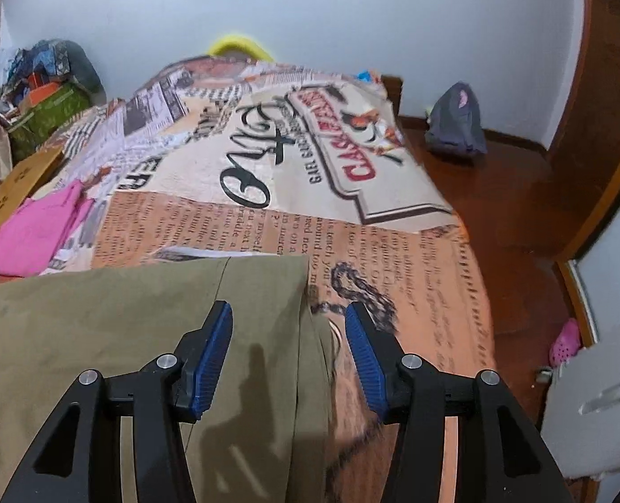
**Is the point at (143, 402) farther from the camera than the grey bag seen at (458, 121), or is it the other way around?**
grey bag seen at (458, 121)

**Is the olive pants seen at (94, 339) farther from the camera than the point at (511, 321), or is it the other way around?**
point at (511, 321)

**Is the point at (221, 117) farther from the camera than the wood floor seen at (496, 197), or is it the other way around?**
wood floor seen at (496, 197)

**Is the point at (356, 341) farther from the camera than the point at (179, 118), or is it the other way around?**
point at (179, 118)

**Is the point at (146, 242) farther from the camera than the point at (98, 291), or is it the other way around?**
point at (146, 242)

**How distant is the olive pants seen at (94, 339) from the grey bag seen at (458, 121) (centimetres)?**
153.0

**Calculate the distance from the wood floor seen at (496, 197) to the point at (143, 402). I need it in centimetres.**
147.9

